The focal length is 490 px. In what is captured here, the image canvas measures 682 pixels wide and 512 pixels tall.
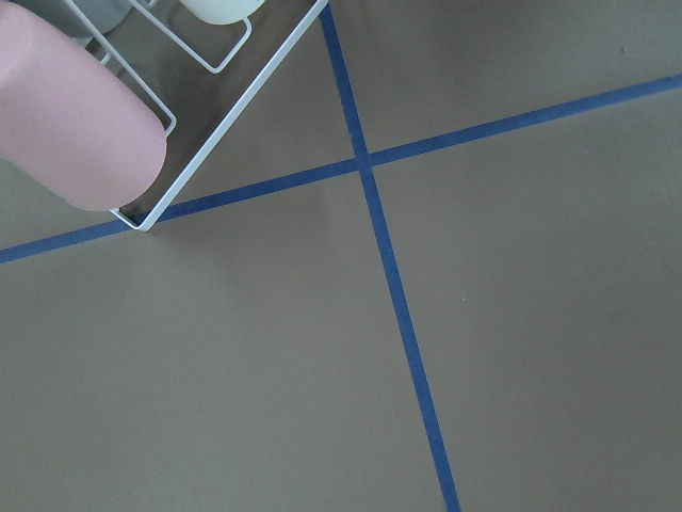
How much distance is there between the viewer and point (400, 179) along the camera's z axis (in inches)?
14.46

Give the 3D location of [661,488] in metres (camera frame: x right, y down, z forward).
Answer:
(0.228, 0.163, 0.349)

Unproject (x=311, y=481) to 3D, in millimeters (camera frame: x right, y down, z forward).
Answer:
(-21, 163, 360)

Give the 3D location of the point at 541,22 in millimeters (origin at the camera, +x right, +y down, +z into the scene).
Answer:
(150, -175, 368)

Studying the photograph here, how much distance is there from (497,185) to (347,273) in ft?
0.419

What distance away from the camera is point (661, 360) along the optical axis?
0.353 meters

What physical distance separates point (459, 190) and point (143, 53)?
263 millimetres

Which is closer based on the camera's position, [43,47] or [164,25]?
[43,47]

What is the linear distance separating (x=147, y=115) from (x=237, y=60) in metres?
0.105

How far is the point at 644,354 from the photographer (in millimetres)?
354

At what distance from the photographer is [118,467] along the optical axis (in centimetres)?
36.6

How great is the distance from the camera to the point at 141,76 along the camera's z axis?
0.379m

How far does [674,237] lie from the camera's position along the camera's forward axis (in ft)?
1.170

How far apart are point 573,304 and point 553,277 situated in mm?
24

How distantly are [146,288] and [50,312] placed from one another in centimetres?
7.6

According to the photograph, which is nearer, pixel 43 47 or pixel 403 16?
pixel 43 47

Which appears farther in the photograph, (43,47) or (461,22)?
(461,22)

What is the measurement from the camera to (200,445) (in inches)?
14.35

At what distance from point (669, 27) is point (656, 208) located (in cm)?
13.6

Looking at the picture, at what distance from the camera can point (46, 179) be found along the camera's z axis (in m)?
0.277

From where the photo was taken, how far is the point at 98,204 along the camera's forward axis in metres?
0.301
